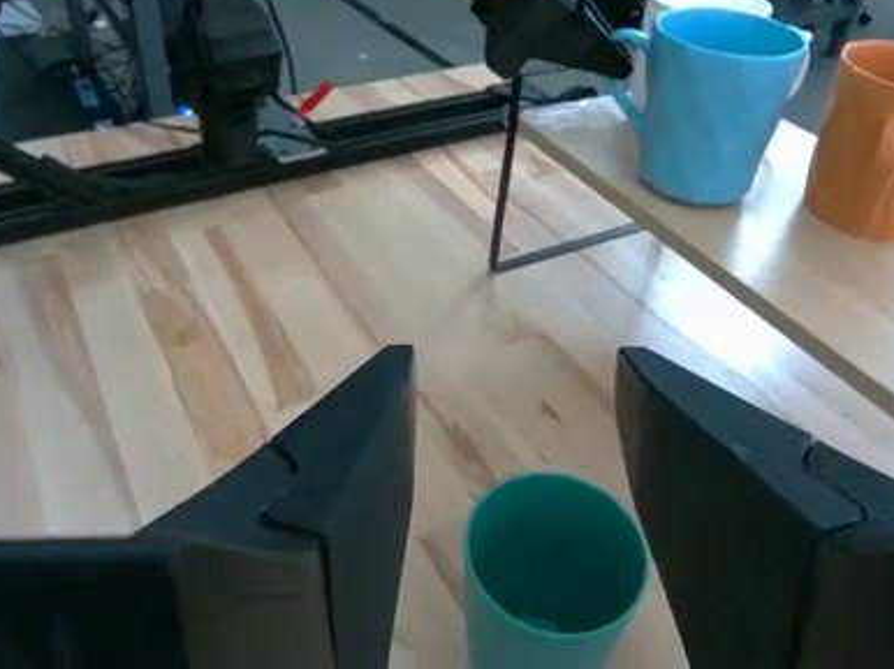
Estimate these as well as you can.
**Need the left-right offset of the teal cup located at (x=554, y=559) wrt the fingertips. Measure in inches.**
1.3 to the right

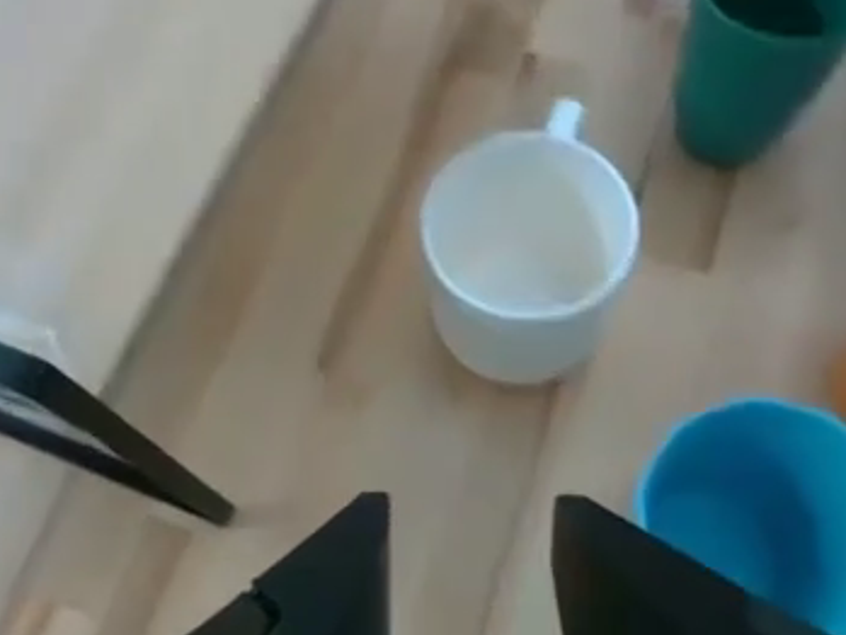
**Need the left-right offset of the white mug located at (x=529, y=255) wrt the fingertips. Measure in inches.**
2.0 to the right

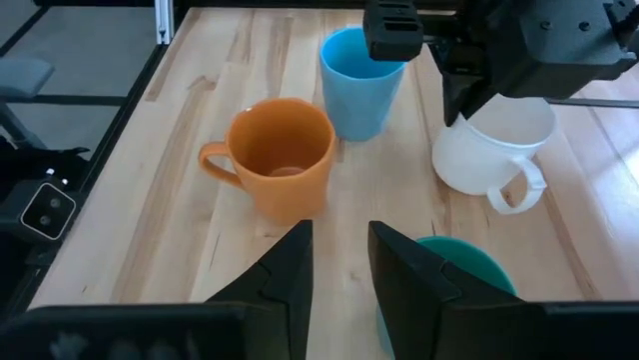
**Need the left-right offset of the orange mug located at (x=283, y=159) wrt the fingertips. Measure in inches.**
1.8 to the left

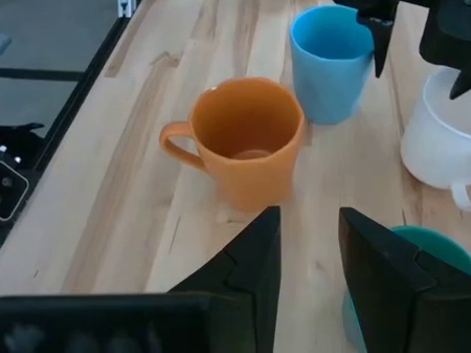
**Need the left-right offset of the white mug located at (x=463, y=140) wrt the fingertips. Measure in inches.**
4.8 to the right

